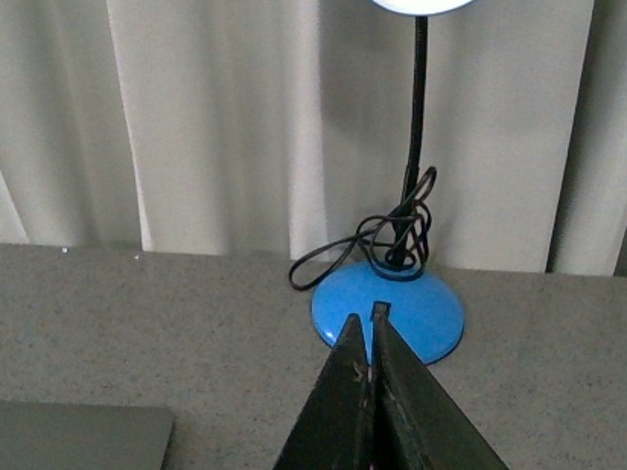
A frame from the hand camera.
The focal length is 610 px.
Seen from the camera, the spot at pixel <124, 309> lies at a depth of 21.9 inches.
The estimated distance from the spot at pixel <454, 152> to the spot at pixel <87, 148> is 14.5 inches.
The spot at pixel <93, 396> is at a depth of 18.7 inches.
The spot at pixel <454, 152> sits 21.9 inches from the camera.
